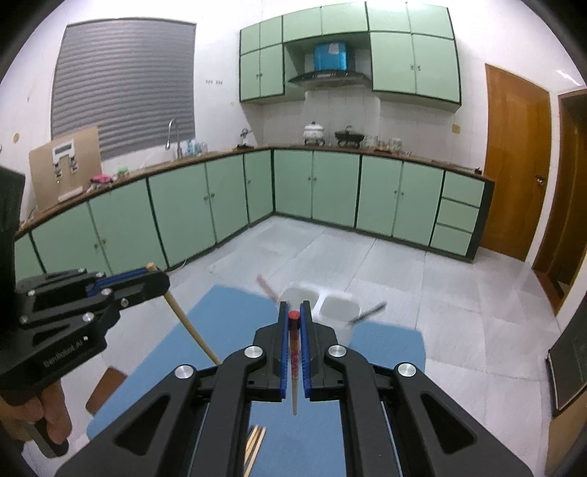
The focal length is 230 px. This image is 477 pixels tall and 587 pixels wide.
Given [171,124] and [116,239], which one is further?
[171,124]

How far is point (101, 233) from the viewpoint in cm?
98.9

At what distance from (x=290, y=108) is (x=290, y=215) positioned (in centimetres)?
139.4

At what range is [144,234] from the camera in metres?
1.280

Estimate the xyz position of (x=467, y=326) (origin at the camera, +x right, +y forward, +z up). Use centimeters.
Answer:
(106.5, 101.4, -47.0)

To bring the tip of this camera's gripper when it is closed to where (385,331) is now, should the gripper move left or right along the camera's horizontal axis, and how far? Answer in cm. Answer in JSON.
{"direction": "right", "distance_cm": 21.8}

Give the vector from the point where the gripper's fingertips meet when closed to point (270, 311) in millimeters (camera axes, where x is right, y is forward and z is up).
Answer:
(-59, 418, -118)

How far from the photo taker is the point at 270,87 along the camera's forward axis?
1.976 m

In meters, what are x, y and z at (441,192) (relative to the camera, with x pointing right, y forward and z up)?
(1.224, 1.530, 0.473)

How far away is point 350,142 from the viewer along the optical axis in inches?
79.86

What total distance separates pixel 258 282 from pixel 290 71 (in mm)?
2203

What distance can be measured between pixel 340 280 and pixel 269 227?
1063 mm

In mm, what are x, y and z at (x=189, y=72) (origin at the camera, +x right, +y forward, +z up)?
(-1037, 1545, 1769)

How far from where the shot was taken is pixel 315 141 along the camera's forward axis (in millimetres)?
2153

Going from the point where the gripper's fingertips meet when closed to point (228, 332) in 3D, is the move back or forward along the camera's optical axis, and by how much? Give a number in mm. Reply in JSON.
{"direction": "forward", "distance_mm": 356}

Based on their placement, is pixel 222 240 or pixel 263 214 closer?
pixel 222 240

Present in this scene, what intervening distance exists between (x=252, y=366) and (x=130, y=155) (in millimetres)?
2085

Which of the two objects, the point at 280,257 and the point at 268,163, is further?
the point at 268,163

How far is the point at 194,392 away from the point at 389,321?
4.175 ft

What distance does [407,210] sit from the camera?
1769mm

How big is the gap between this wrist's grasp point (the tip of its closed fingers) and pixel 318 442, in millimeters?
313

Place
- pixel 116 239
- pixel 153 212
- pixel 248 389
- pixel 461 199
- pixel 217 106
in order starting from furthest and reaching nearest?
pixel 217 106
pixel 461 199
pixel 153 212
pixel 116 239
pixel 248 389

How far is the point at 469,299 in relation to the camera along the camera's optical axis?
1212 mm

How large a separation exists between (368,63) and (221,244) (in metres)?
2.458

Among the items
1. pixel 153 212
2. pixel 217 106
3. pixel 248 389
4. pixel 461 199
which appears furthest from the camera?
pixel 217 106

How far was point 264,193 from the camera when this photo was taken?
232.3 centimetres

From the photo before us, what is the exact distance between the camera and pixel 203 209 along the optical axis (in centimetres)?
166.3
